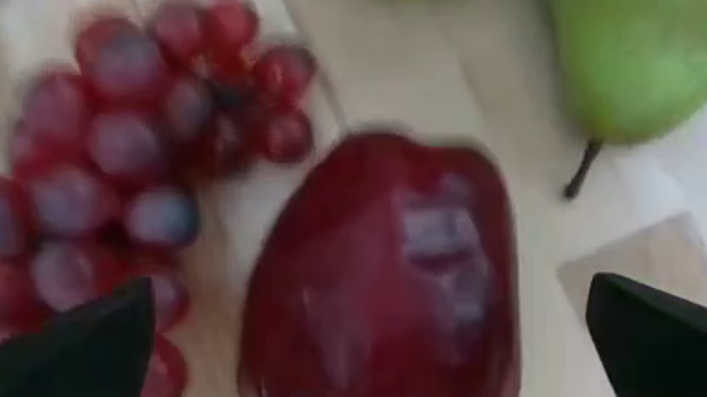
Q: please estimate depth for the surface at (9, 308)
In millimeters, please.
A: 136 millimeters.
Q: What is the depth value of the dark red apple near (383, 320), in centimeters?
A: 11.4 centimeters.
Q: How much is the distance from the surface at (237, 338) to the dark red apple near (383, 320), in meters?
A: 0.072 meters.
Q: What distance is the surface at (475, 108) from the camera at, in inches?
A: 7.4 inches.
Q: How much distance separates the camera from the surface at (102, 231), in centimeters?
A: 13.5 centimeters.
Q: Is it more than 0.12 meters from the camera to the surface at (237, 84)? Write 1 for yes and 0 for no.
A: 1
